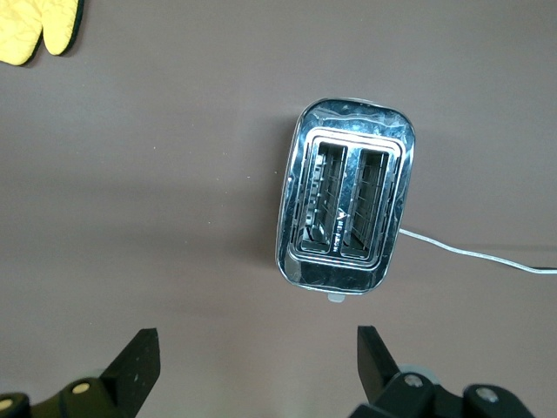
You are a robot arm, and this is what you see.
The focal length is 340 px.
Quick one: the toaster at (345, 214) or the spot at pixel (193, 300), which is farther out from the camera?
spot at pixel (193, 300)
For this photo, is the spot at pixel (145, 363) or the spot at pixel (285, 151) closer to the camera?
spot at pixel (145, 363)
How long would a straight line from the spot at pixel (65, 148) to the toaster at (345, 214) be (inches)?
19.6
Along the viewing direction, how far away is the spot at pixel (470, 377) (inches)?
25.9
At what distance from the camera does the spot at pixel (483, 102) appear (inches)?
22.7
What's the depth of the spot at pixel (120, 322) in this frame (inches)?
25.2
